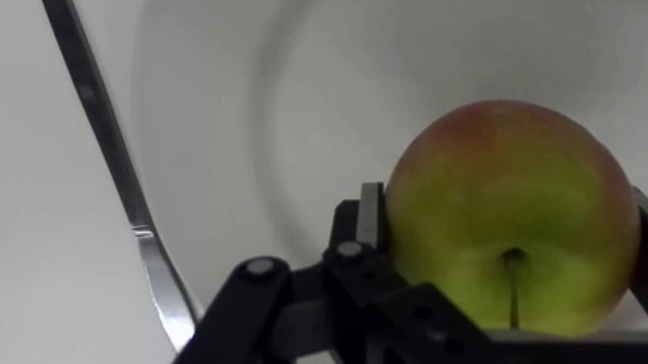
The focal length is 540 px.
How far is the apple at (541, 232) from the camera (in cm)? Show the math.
True span ≈ 6.8 cm
Edges: (407, 147), (627, 288)
Apparent span = √((627 − 407)² + (288 − 147)²) = 261 px
Distance = focal length × true span / apparent span = 540 × 6.8 / 261 = 14.1 cm
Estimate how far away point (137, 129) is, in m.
0.20
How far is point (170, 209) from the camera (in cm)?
21.0
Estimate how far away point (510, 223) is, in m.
0.13
